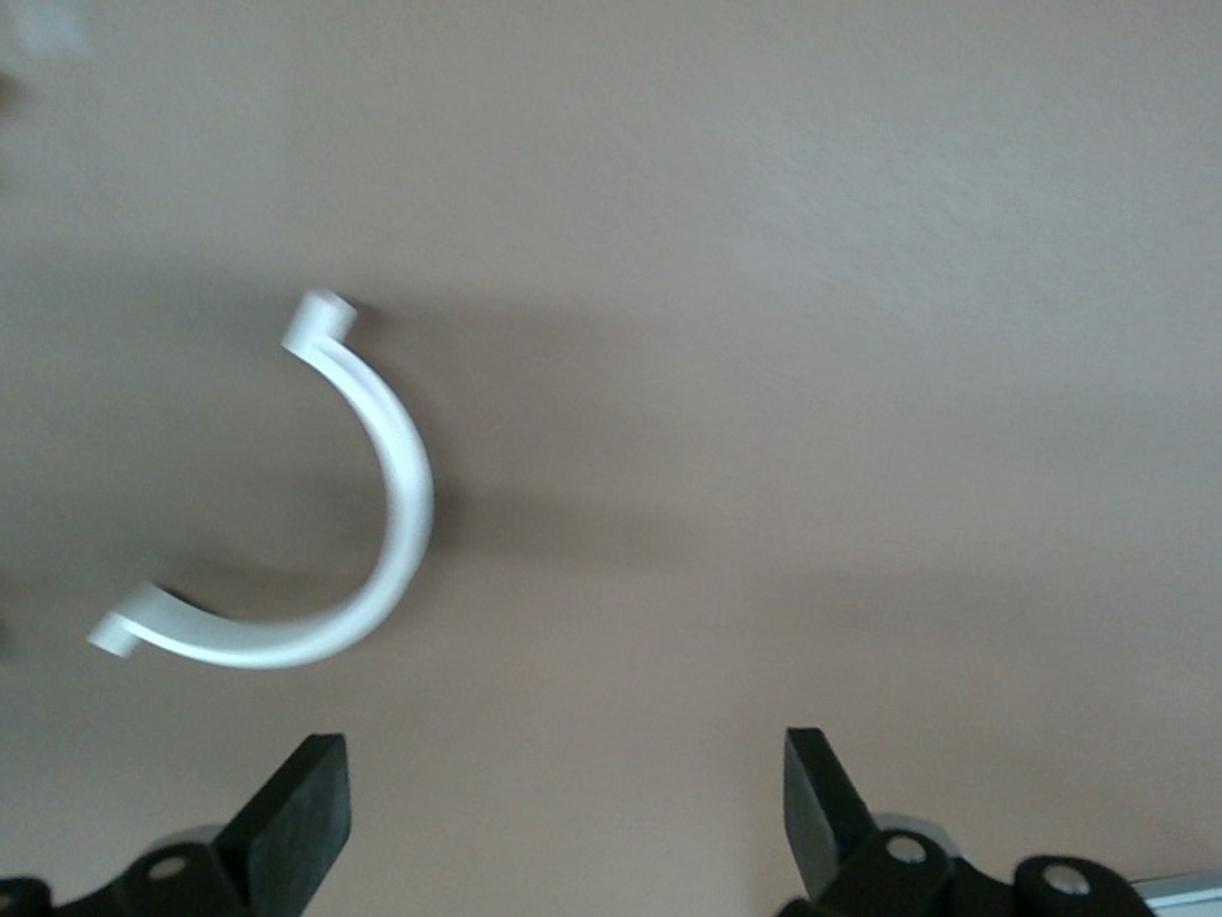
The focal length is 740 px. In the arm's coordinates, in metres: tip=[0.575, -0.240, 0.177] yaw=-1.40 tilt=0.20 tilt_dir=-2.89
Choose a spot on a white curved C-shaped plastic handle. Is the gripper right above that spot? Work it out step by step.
White curved C-shaped plastic handle: pixel (149, 616)
Where the gripper would land: (587, 485)
Gap right in the image ≈ -0.205 m
Gap up in the image ≈ -0.055 m
Image right, in the arm's axes = (cos(yaw), sin(yaw)) = (cos(-1.40), sin(-1.40)) = (0.170, -0.985)
Image up, in the arm's axes = (-sin(yaw), cos(yaw)) = (0.985, 0.170)
Move = gap right * image right + gap up * image up = -0.205 * (0.170, -0.985) + (-0.055) * (0.985, 0.170) = (-0.089, 0.193) m
Target = tip + move = (0.575, -0.240) + (-0.089, 0.193) = (0.486, -0.047) m
Distance to move = sqrt((-0.089)^2 + 0.193^2) = 0.213 m
Lined up (within 0.02 m)? 0.213 >= 0.02, so no
